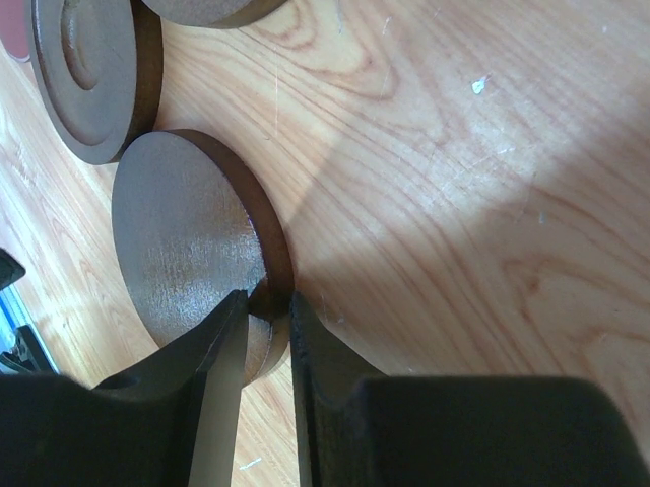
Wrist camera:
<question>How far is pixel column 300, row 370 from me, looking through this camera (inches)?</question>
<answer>about 3.5 inches</answer>
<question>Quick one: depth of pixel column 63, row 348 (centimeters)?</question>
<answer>about 35.3 centimeters</answer>
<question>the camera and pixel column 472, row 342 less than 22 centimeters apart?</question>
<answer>yep</answer>
